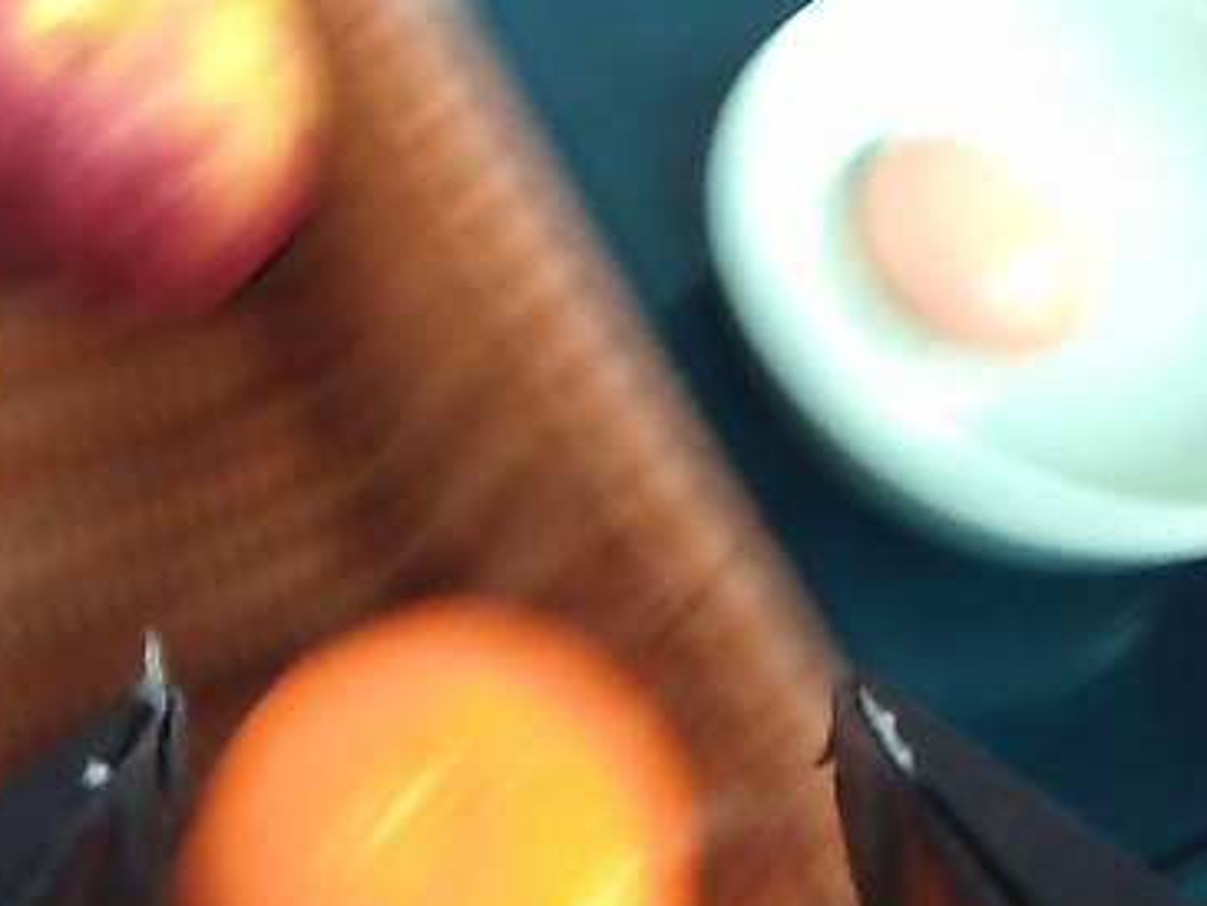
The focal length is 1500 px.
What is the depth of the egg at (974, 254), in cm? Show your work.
Real size ≈ 6.2 cm
Endpoints: (864, 166), (1073, 333)
Size in the image = √((1073 − 864)² + (333 − 166)²) = 268 px
Distance from the camera = focal length × real size ÷ size in the image = 1500 × 6.2 ÷ 268 = 34.7 cm
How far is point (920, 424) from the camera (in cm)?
27.4
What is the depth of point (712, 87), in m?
0.370
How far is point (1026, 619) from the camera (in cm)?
31.5
